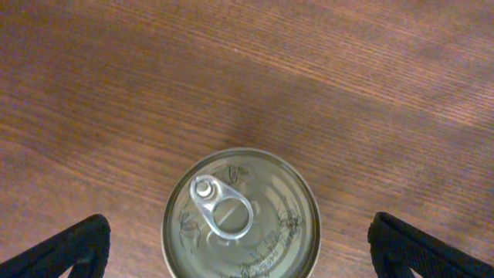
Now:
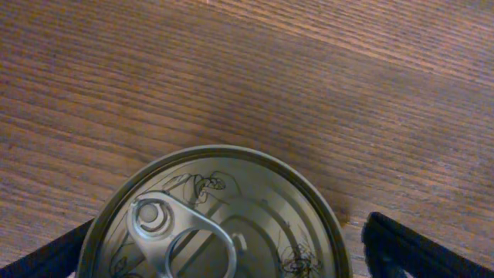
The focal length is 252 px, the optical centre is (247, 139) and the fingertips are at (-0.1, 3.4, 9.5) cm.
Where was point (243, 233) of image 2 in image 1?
[258, 202]
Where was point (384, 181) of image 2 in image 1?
[355, 178]
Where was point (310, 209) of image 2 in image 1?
[300, 191]
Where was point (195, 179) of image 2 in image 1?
[230, 168]
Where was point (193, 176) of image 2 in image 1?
[229, 166]
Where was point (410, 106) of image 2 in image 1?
[375, 126]
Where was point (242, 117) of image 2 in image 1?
[258, 131]
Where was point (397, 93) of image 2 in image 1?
[367, 117]
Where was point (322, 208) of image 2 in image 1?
[307, 191]
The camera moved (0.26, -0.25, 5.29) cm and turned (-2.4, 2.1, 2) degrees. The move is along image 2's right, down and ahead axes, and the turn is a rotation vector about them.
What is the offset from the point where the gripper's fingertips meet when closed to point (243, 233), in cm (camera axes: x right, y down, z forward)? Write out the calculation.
In image 1: (258, 202)
Lens distortion: small
With the camera's turn undone = (258, 202) rotated by (2.4, -2.1, -2) degrees = (251, 191)
Parallax in y = 191 - 233 = -42 px
Pixels from centre = 191 - 139 = 52 px
Depth = (focal length · move down - pixels from centre · move ahead) / parallax = (252 · (-0.25) - 52 · 5.29) / (-42) = (-63 - 275.08) / (-42) = -338.08 / (-42) = 8.0 cm
Right of the camera = (x - centre x) · depth / focal length = (243 - 247) · 8.0 / 252 = -0.1 cm
Down from the camera = (y - centre y) · depth / focal length = (233 - 139) · 8.0 / 252 = 3.0 cm
From the fingertips = (right, down, depth) - fingertips = (-0.1, 3.0, 8.0) - (-0.1, 3.4, 9.5) = (0.0, -0.4, -1.5) cm
Would the fingertips close on that exact spot? yes
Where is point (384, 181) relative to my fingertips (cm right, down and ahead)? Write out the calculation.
In image 1: (355, 178)
Lens distortion: small
With the camera's turn undone = (355, 178) rotated by (2.4, -2.1, -2) degrees = (345, 163)
Parallax in x = 345 - 384 = -39 px
Pixels from centre = 345 - 247 = 98 px
Depth = (focal length · move right - pixels from centre · move ahead) / parallax = (252 · 0.26 - 98 · 5.29) / (-39) = (65.52 - 518.42) / (-39) = -452.9 / (-39) = 11.6 cm
Right of the camera = (x - centre x) · depth / focal length = (384 - 247) · 11.6 / 252 = 6.3 cm
Down from the camera = (y - centre y) · depth / focal length = (181 - 139) · 11.6 / 252 = 1.9 cm
From the fingertips = (right, down, depth) - fingertips = (6.3, 1.9, 11.6) - (-0.1, 3.4, 9.5) = (6.4, -1.5, 2.1) cm
Would the fingertips close on that exact spot? no
